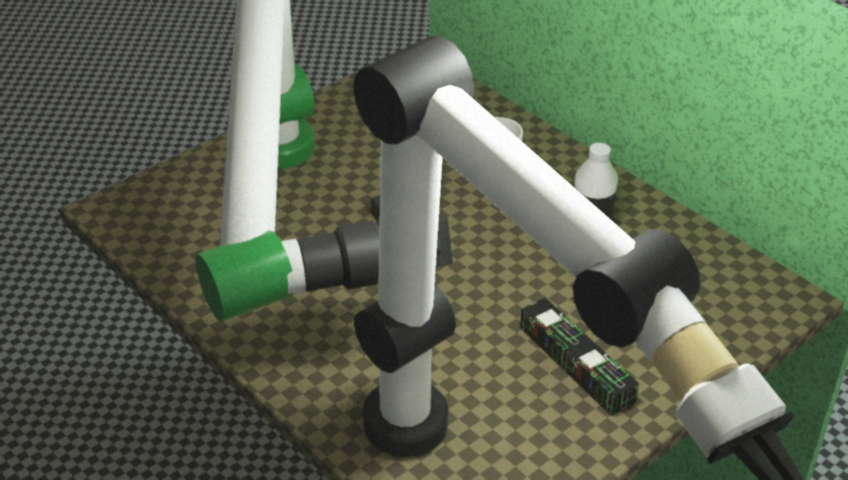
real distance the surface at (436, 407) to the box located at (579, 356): 0.2 m.
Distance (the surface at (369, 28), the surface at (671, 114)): 2.0 m.
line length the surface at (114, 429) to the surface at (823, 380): 1.4 m.
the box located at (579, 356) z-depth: 1.7 m.
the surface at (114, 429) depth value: 2.6 m.
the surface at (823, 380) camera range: 2.0 m.
